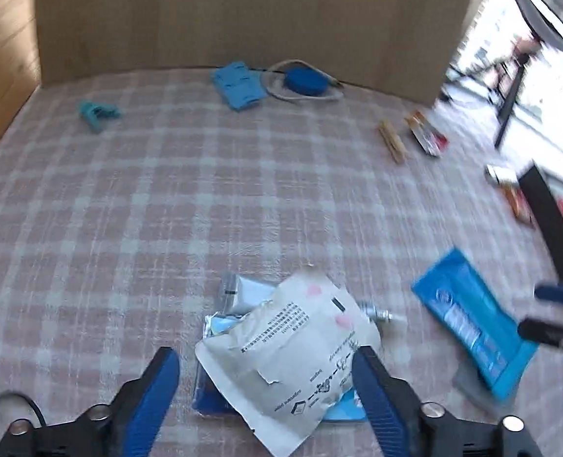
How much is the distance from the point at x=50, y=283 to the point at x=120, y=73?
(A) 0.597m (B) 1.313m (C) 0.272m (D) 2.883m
C
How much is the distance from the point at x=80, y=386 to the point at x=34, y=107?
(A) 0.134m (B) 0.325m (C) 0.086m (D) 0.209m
B
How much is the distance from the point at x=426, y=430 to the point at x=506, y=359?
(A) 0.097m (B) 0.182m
B
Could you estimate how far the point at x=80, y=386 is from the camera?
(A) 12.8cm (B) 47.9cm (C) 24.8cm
A
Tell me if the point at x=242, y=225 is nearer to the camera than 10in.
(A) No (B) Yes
B
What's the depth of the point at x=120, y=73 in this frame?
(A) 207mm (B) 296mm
B
